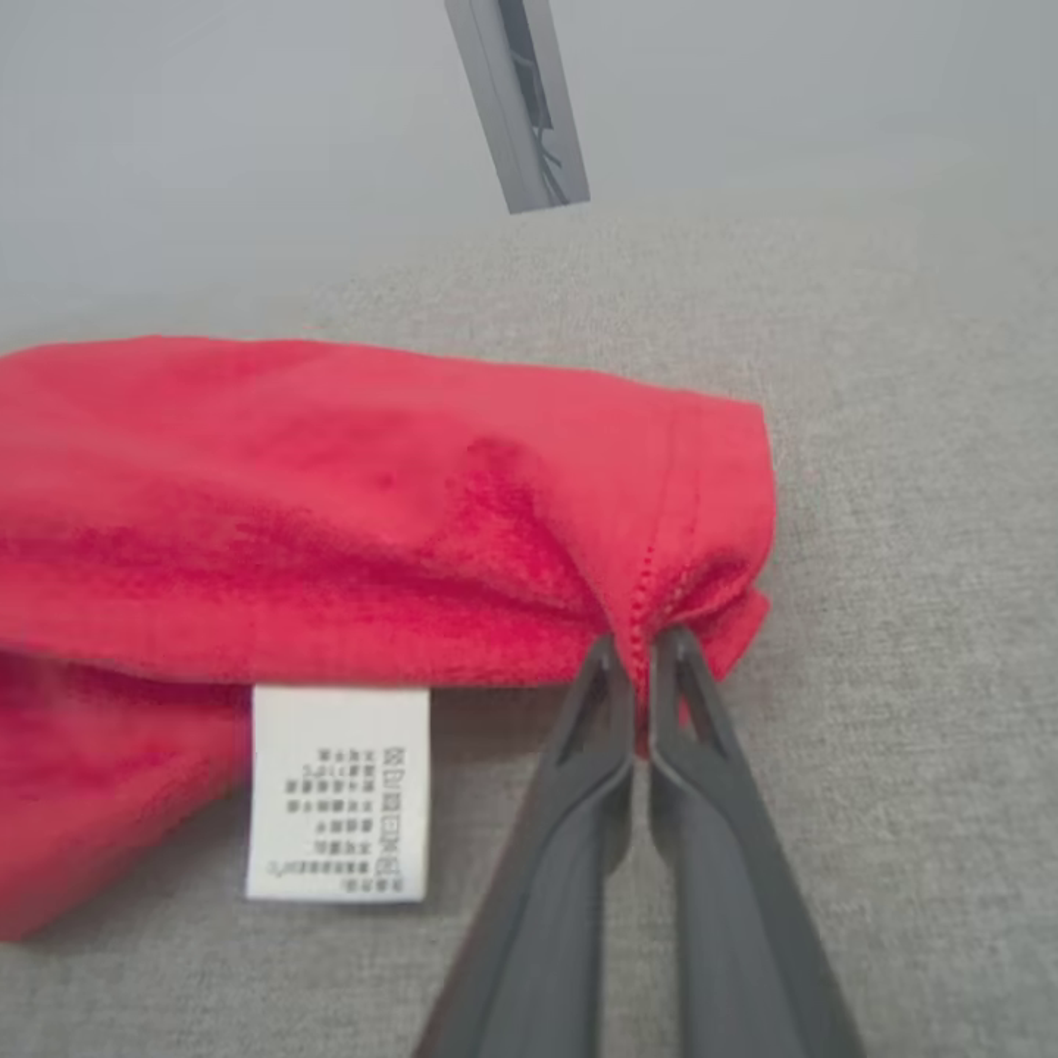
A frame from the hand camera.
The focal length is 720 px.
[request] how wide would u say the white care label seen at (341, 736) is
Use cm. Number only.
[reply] 2.6
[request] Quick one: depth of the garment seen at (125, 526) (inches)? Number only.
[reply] 4.7
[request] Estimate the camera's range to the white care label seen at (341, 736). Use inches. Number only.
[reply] 4.3
